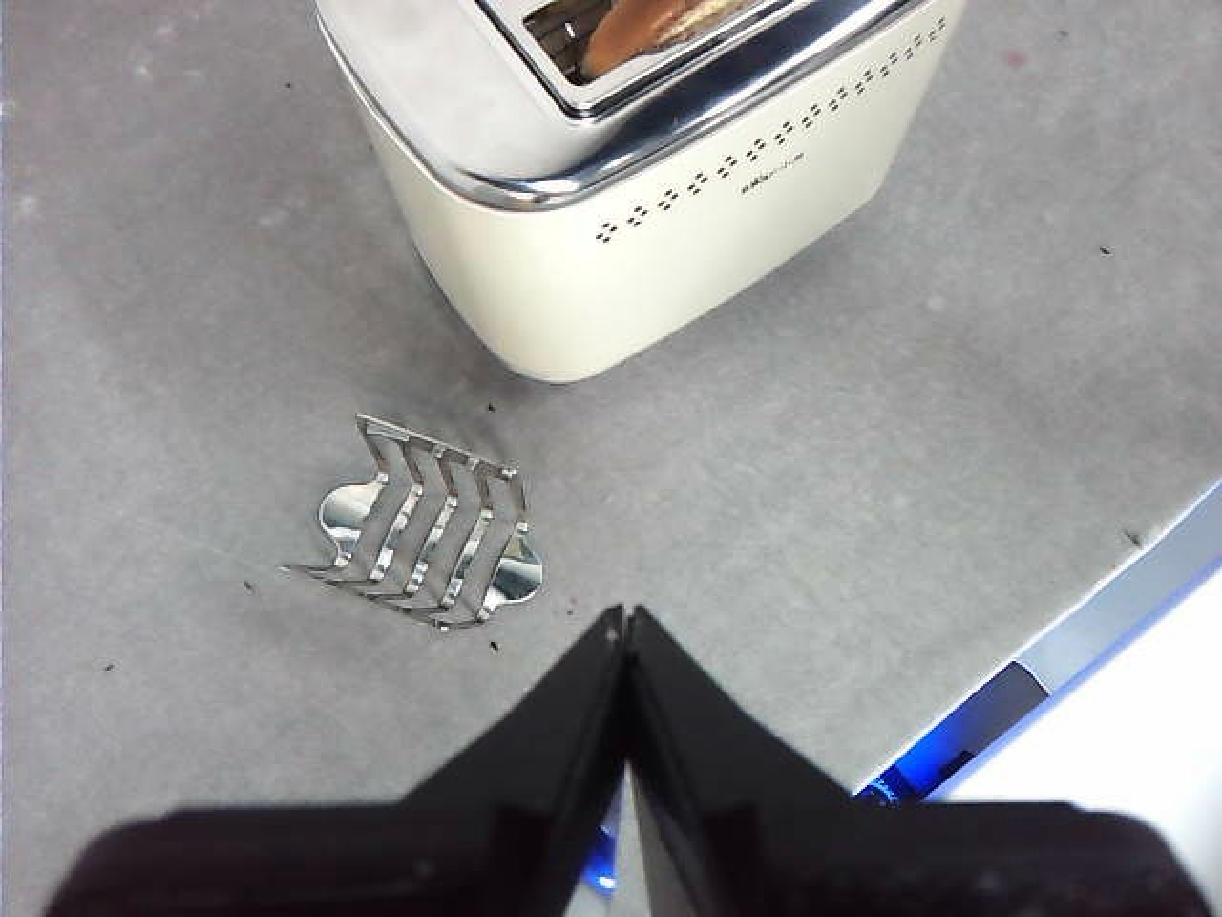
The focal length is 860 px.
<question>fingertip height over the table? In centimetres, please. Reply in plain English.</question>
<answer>I'd estimate 30.0 centimetres.</answer>
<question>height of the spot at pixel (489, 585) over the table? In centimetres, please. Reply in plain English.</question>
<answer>Its height is 0.0 centimetres.</answer>
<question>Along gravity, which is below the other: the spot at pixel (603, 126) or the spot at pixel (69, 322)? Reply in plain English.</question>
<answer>It's the spot at pixel (69, 322).</answer>
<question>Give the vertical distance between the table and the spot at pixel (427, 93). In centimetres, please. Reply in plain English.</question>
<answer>It's 18.5 centimetres up.</answer>
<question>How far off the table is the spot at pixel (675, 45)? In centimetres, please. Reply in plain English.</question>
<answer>It's 18.9 centimetres up.</answer>
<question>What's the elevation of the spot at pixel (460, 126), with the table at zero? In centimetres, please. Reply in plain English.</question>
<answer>It's 18.4 centimetres up.</answer>
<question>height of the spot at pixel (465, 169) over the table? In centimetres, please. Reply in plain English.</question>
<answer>Its height is 18.2 centimetres.</answer>
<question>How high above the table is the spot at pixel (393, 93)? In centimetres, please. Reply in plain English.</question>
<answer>Its height is 18.4 centimetres.</answer>
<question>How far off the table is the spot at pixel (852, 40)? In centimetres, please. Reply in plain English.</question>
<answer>It's 17.8 centimetres up.</answer>
